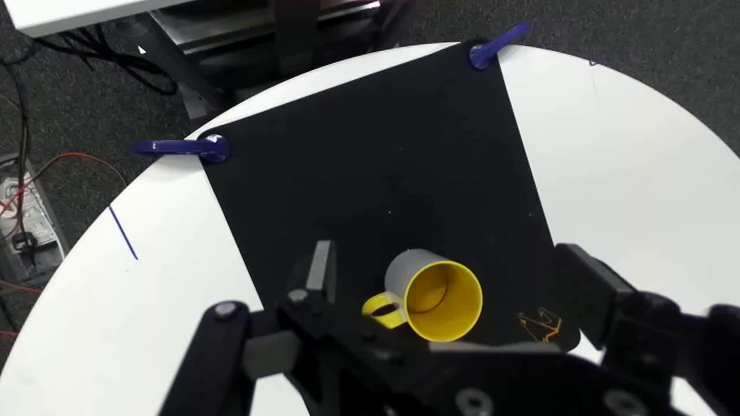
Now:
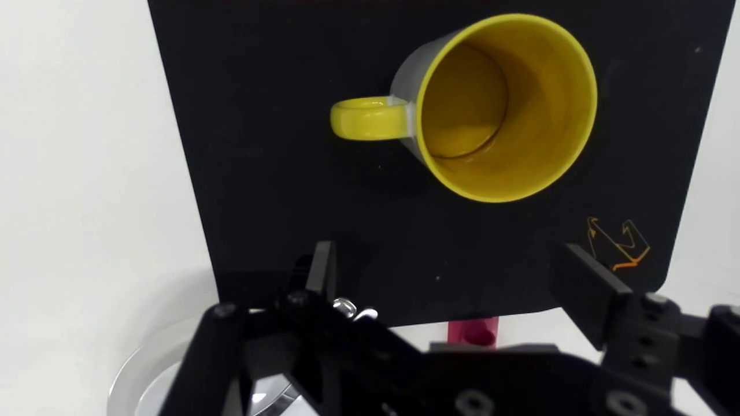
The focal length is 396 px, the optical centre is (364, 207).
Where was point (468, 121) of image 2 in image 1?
[429, 288]
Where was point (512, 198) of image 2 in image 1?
[461, 335]
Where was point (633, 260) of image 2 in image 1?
[555, 329]
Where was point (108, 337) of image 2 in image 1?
out of view
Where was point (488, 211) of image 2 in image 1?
hidden
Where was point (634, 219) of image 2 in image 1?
[543, 306]
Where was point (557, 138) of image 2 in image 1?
[471, 298]
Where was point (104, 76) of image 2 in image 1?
hidden
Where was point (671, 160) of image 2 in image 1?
[546, 269]
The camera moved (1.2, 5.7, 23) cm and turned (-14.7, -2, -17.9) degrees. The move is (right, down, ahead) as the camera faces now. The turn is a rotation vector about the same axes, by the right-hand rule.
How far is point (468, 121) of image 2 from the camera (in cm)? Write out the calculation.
Same point in image 1: (429, 288)
Lens distortion: small
Corrected for the turn = (429, 288) rotated by (14.7, 2, 17.9) degrees = (429, 205)
Disparity in y = 205 - 121 = 84 px
Pixels from centre = 205 - 207 = -2 px
Depth = (focal length * move down - pixels from centre * move ahead) / disparity = (396 * 5.7 - (-2) * 23) / 84 = (2257.2 - (-46)) / 84 = 2303.2 / 84 = 27.4 cm
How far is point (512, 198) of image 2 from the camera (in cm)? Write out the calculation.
Same point in image 1: (461, 335)
Lens distortion: small
Corrected for the turn = (461, 335) rotated by (14.7, 2, 17.9) degrees = (443, 255)
Disparity in x = 443 - 512 = -69 px
Pixels from centre = 443 - 364 = 79 px
Depth = (focal length * move right - pixels from centre * move ahead) / disparity = (396 * 1.2 - 79 * 23) / (-69) = (475.2 - 1817) / (-69) = -1341.8 / (-69) = 19.4 cm
